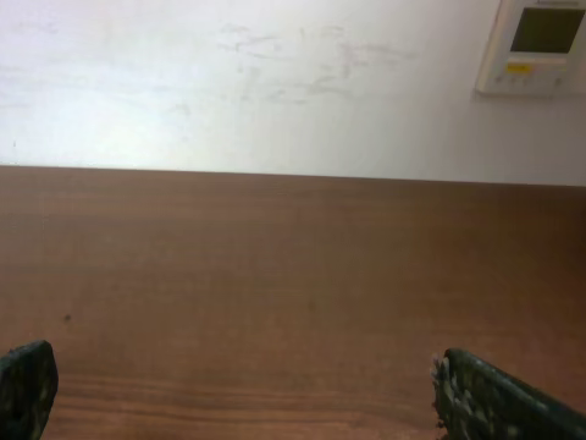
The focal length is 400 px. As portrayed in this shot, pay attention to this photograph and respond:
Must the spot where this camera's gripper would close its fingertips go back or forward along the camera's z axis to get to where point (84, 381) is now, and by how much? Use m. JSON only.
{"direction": "forward", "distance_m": 0.177}

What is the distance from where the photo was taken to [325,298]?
382 mm

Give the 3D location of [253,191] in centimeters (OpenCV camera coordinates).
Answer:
(-5.8, -4.1, 57.0)

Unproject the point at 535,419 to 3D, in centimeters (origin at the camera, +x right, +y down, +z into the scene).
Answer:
(3.9, 3.2, 6.8)

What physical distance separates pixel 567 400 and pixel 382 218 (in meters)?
0.274

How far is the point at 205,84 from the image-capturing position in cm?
55.4

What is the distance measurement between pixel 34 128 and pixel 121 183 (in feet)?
0.535

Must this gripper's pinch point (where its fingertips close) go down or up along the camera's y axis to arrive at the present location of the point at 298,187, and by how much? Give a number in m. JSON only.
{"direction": "up", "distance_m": 0.083}

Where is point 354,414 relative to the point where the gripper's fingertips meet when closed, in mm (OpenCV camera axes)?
(52, 100, 185)

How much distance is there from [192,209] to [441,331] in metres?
0.318

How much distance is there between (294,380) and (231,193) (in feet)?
1.036

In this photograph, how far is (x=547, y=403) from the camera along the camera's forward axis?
0.070 meters

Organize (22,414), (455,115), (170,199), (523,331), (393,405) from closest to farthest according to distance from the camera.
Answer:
(22,414)
(393,405)
(523,331)
(170,199)
(455,115)

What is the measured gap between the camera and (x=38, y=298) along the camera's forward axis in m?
0.336

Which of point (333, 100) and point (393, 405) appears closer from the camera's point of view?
point (393, 405)

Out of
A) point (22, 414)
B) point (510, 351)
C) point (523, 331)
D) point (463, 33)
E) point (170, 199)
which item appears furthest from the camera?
point (463, 33)

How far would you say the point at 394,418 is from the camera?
0.920 ft

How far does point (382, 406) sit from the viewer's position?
0.944 feet

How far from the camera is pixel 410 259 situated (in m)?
0.457

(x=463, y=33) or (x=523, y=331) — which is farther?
(x=463, y=33)

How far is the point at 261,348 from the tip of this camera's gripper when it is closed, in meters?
0.236

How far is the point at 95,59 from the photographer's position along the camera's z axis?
51.9 cm

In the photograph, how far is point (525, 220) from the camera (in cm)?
57.3

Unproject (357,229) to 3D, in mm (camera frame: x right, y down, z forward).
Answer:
(78, 11, 503)

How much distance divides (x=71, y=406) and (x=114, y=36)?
1.516ft

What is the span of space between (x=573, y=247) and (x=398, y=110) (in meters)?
0.282
